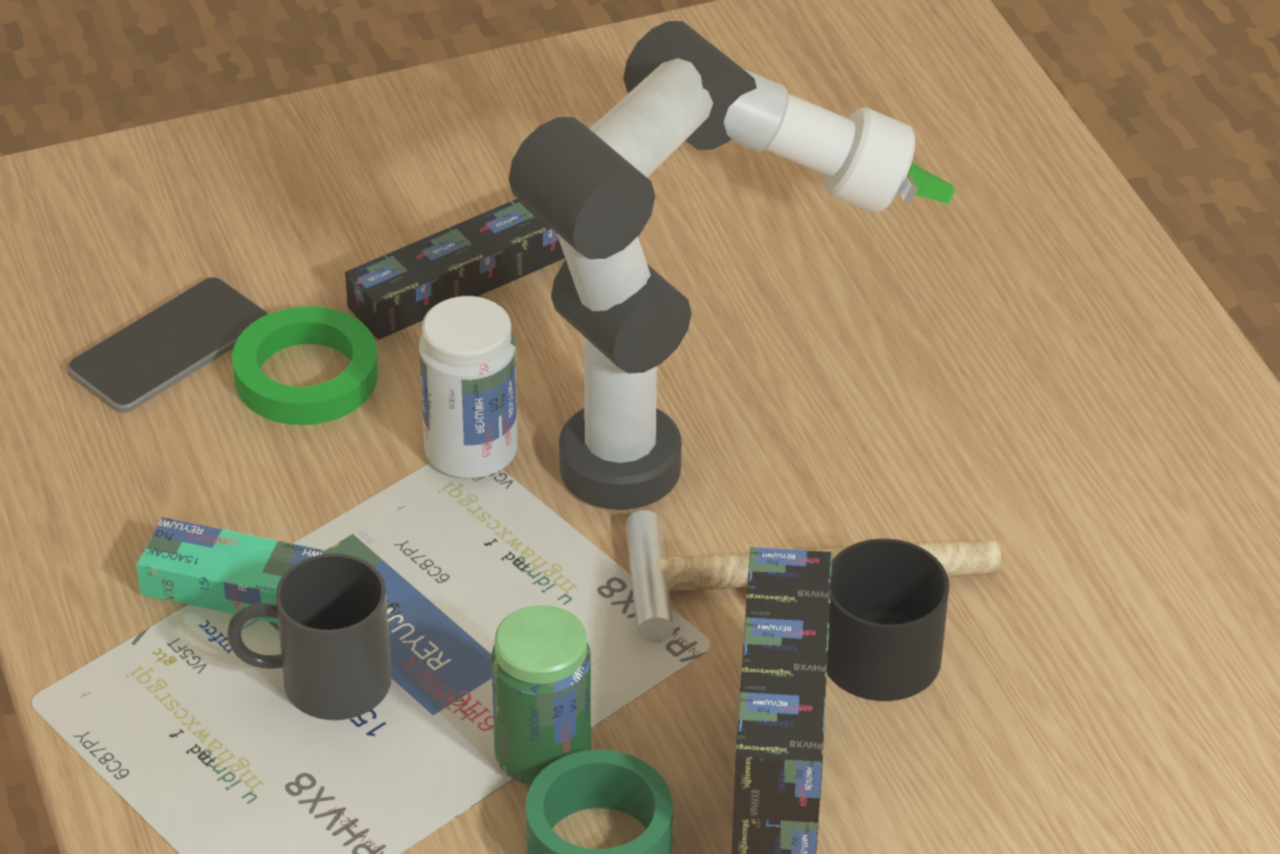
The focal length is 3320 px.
| the jar near (540, 690) / the box near (450, 267) distance (metres) | 0.52 |
| the point at (851, 543) / the point at (199, 16) distance (metres) | 2.11 |
| the point at (136, 391) / the point at (764, 705) distance (metres) | 0.68 |
| the point at (852, 43) / the point at (429, 197) distance (metres) | 0.43 |
| range to the point at (567, 458) (metres) | 2.51 |
| camera-nearest of the box near (450, 267) and the jar near (540, 690) | jar |
| camera-to-point at (429, 197) distance (metres) | 2.79 |
| larger camera distance the point at (199, 16) or the point at (852, 43) | point at (199, 16) |
